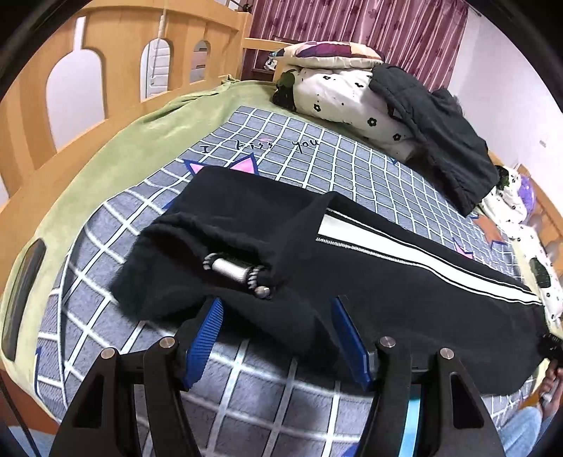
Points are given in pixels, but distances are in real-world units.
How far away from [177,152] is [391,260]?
0.364 m

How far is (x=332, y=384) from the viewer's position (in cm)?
14.5

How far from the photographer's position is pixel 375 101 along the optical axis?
1.503 ft

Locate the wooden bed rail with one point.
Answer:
(106, 45)

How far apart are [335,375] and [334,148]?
0.440m

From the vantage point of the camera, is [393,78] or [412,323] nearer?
[412,323]

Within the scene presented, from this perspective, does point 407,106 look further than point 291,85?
No

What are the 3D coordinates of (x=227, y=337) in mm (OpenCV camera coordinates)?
(-39, 72, 154)

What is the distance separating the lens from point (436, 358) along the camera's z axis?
0.061 metres

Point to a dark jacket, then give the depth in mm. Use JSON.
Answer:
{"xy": [439, 141], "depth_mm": 404}

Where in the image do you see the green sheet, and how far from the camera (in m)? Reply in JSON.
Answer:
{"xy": [115, 154], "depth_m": 0.276}

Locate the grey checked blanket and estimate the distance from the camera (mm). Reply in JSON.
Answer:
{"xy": [246, 383], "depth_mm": 134}

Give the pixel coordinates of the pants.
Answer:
(264,224)

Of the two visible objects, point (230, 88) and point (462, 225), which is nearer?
point (462, 225)

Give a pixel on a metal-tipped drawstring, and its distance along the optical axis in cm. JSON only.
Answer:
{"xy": [232, 272], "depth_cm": 16.1}

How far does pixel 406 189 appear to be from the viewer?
16.66 inches

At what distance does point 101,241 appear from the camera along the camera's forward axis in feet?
0.548

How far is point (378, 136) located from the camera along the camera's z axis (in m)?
0.523

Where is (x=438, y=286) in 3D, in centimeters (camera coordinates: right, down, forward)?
(21.0, 5.5, 22.4)

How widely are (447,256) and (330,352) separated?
0.284 meters

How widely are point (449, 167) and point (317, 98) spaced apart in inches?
16.20

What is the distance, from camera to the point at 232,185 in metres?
0.250

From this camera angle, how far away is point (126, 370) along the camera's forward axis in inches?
2.25
